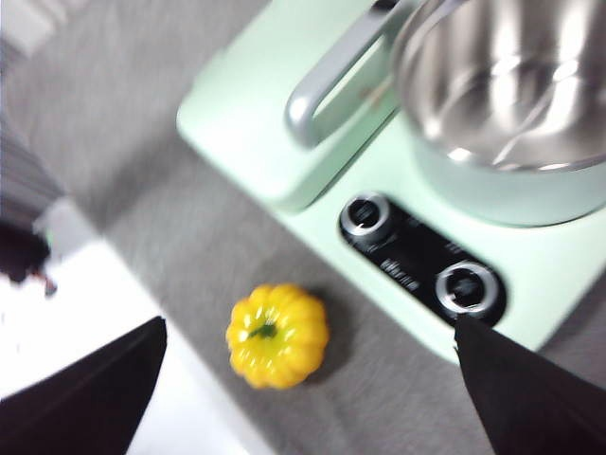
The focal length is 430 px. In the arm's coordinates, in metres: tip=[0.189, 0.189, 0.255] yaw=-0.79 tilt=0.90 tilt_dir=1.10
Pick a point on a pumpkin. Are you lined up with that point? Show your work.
Pumpkin: pixel (276, 336)
Spot straight below the gripper: (424, 397)
Offset right in the image ≈ -0.096 m
Offset up in the image ≈ 0.040 m
Image right, in the arm's axes = (cos(yaw), sin(yaw)) = (cos(-0.79), sin(-0.79)) = (0.704, -0.710)
Image up, in the arm's axes = (-sin(yaw), cos(yaw)) = (0.710, 0.704)
Move = offset right · image right + offset up · image up = -0.096 · (0.704, -0.710) + 0.040 · (0.710, 0.704) = (-0.039, 0.096) m
New position = tip + move = (0.189, 0.189) + (-0.039, 0.096) = (0.150, 0.285) m
Length of the move = √((-0.039)² + 0.096²) = 0.104 m
Lined up (within 0.02 m)? 0.104 ≥ 0.02, so no
